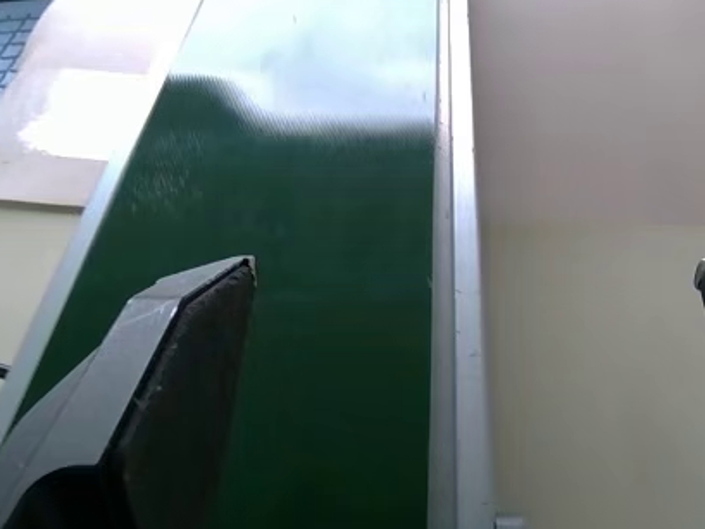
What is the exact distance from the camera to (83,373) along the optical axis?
0.233 ft

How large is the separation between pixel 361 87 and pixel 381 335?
3.28 inches

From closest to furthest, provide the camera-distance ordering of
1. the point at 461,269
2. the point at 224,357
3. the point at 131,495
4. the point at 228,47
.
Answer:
1. the point at 131,495
2. the point at 224,357
3. the point at 461,269
4. the point at 228,47

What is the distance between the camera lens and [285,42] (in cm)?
20.6

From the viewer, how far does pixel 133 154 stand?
18.6 cm

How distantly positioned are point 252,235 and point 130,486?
0.10 metres

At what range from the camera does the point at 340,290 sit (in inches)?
5.82

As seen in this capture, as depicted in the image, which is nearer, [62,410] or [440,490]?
[62,410]

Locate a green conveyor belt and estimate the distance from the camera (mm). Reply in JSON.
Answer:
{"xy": [305, 264], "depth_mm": 154}

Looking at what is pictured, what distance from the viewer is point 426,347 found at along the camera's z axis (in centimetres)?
13.6

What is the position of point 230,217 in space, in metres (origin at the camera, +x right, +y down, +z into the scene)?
(-0.028, -0.011, 0.164)

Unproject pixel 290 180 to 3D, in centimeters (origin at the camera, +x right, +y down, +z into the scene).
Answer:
(-1.5, -2.1, 17.0)

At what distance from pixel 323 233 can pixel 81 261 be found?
0.06 metres

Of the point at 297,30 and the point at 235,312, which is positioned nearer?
the point at 235,312

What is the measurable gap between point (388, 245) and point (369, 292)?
1.3cm

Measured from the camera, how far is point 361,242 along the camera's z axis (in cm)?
15.6

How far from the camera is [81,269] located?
0.16 m

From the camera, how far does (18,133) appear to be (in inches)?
11.31
